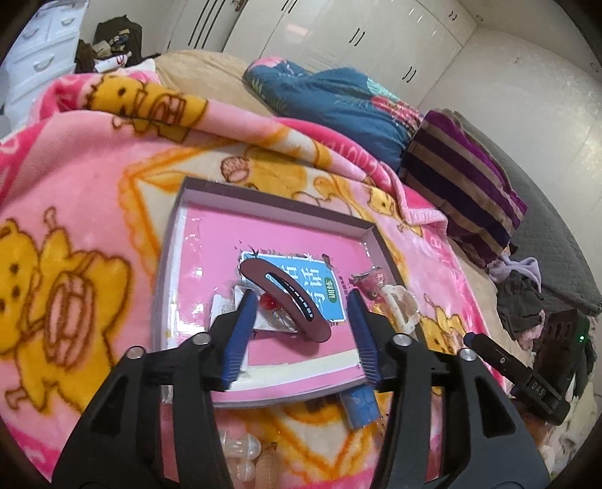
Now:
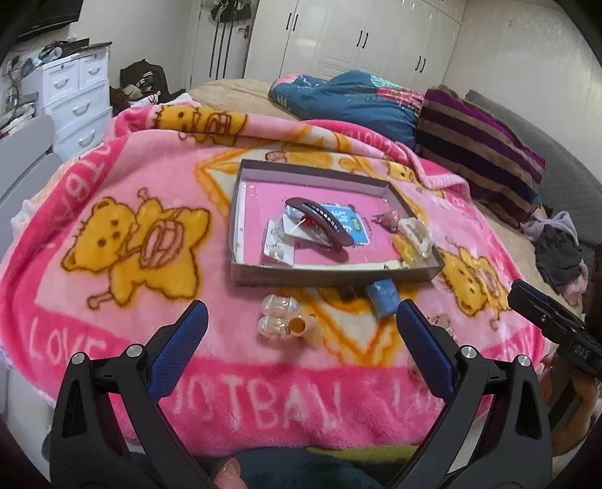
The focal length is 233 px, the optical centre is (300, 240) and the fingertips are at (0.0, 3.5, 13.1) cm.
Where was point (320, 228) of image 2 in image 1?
[286, 311]
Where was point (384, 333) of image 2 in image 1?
[354, 440]
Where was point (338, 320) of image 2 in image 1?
[303, 436]
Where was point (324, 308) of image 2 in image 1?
[287, 425]
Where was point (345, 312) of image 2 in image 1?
[312, 424]
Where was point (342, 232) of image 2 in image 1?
[317, 320]
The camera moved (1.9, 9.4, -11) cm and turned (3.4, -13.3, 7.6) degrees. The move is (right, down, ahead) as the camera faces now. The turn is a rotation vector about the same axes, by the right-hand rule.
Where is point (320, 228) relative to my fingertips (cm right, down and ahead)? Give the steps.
Same point in image 1: (286, 311)
Lens distortion: small
Without the rotation = (286, 311) rotated by (-3.4, 13.3, -7.6) degrees = (352, 325)
Shift in y = 325 - 228 = 97 px
Pixels from centre = 325 - 240 = 85 px
Depth = (focal length * move down - pixels from centre * move ahead) / shift = (233 * 9.4 - 85 * (-11)) / 97 = (2190.2 - (-935)) / 97 = 3125.2 / 97 = 32.2 cm
Right of the camera = (x - centre x) * depth / focal length = (320 - 300) * 32.2 / 233 = 2.8 cm
Down from the camera = (y - centre y) * depth / focal length = (228 - 240) * 32.2 / 233 = -1.7 cm
Offset = (right, down, depth) - fingertips = (2.8, -1.7, 32.2) - (0.0, 3.5, 13.1) = (2.8, -5.2, 19.1) cm
If I closed now, would that point be between the fingertips? no
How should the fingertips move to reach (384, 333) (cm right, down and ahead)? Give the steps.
Same point in image 1: (354, 440)
Lens distortion: too large to triangulate
Depth: about 24.4 cm
Right of the camera: about 9.8 cm
Down from the camera: about 11.0 cm
Offset = (right, down, depth) - fingertips = (9.8, 11.0, 24.4) - (0.0, 3.5, 13.1) = (9.8, 7.5, 11.3) cm
If I closed now, would that point be between the fingertips? no
